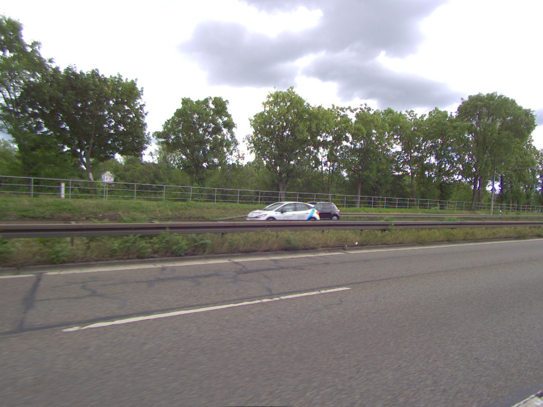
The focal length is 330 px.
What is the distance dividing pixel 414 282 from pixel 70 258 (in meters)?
7.36

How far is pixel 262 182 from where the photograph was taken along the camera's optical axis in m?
40.3

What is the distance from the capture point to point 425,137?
44407 mm

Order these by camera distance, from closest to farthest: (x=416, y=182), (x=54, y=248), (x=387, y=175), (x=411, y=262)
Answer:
1. (x=54, y=248)
2. (x=411, y=262)
3. (x=387, y=175)
4. (x=416, y=182)

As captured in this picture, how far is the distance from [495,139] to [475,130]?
8.31 ft

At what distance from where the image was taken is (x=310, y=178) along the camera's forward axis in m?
42.2

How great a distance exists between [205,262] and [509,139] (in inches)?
1760

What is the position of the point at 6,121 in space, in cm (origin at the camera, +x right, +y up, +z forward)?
(-1905, 566, 2335)

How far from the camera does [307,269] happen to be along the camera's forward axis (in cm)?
766

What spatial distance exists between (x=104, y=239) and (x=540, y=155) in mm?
87319

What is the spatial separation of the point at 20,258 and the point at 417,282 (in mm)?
8173

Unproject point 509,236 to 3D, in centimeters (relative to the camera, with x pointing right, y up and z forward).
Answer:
(1217, -162, 1762)

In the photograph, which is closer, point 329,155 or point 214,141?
point 214,141

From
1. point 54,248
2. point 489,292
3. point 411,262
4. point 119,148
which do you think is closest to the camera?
point 489,292

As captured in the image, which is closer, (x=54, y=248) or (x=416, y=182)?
(x=54, y=248)

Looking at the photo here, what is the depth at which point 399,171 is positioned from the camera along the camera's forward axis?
49.4 meters

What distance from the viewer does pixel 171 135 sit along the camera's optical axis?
3016 cm

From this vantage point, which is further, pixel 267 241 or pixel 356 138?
pixel 356 138

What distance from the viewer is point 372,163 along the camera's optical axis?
3904 centimetres

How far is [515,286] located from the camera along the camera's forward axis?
6560mm

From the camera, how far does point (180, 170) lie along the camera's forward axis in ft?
113

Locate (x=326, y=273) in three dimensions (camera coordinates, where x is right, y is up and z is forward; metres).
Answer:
(1.16, -1.44, 7.17)

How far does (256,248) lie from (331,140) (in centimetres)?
2985
